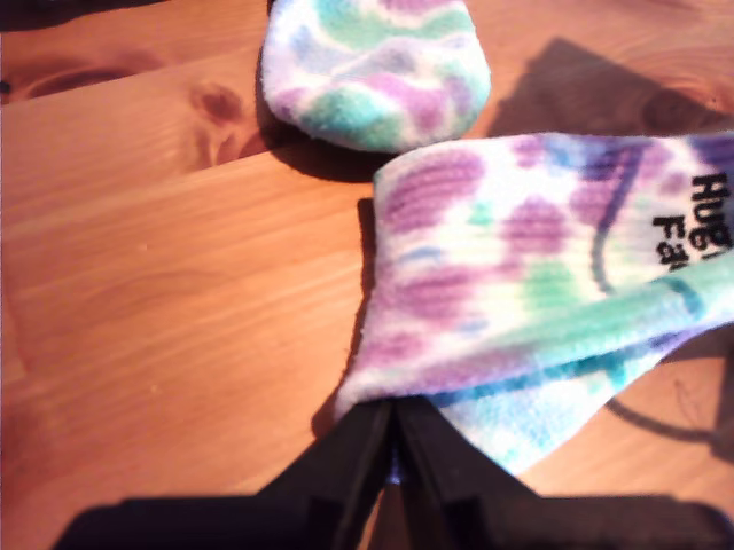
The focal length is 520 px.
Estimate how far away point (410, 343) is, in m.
0.124
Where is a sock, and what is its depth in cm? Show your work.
Position in the image: (371, 75)
Endpoints: (263, 76), (489, 76)
Size in pixels = 489 - 263 = 226 px
Actual size ≈ 7.3 cm
Depth = focal length × actual size / size in pixels = 520 × 7.3 / 226 = 16.8 cm
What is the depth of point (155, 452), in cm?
12.7
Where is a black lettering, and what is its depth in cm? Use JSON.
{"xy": [669, 222], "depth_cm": 15.0}
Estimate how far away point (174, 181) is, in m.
0.162
